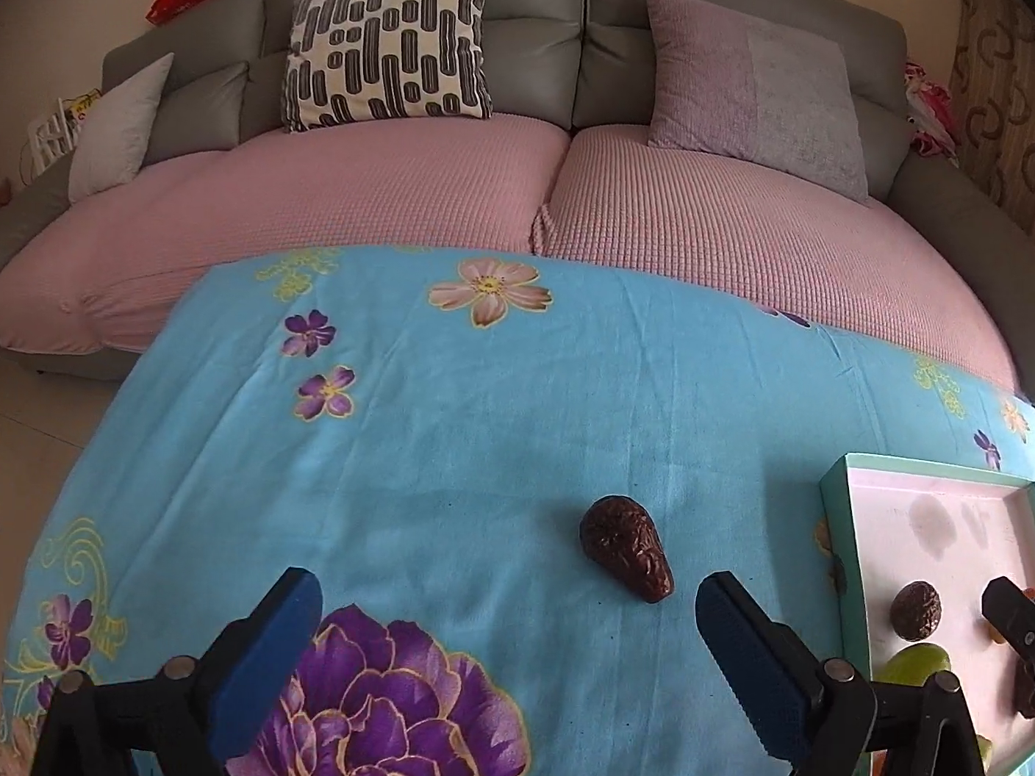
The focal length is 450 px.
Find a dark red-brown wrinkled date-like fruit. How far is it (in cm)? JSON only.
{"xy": [617, 530], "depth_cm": 19.4}
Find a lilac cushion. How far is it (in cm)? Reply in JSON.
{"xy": [744, 86], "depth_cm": 46.1}
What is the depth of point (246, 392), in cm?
26.0
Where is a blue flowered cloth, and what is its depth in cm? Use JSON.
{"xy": [409, 424], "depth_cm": 25.0}
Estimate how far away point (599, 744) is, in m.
0.16
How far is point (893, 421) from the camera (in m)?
0.26
